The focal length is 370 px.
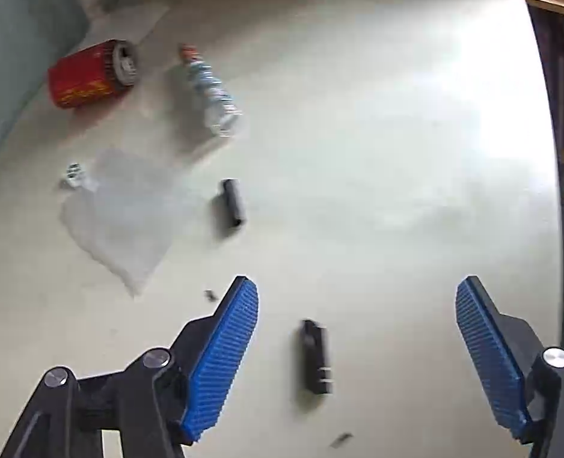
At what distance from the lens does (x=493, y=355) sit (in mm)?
75

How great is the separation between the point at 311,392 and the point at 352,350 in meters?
0.041

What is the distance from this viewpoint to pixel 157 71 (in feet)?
1.449

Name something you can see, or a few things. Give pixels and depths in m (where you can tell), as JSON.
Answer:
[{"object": "white table", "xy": [386, 92], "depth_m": 0.345}, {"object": "plastic bottle", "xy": [208, 92], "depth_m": 0.352}, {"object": "clear plastic bag", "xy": [127, 216]}, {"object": "red can", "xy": [91, 74], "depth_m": 0.375}]

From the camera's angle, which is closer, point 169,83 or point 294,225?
point 294,225

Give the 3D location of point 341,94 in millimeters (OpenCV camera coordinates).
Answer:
(58, -136, 355)

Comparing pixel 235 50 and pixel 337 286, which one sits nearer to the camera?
pixel 337 286

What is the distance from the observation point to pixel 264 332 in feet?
0.869

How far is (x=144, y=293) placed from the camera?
300mm

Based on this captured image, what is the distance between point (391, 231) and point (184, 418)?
23.5cm

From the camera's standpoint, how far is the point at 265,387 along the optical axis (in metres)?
0.246

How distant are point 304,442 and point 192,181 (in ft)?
0.791

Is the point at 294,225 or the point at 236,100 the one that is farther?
the point at 236,100

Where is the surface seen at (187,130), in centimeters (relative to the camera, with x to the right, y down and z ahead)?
(-10.3, -10.1, 37.5)

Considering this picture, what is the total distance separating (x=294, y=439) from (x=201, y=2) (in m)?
0.596

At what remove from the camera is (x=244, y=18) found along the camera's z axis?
0.459 m

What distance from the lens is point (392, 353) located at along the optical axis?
23.8cm

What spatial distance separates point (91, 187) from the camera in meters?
0.372
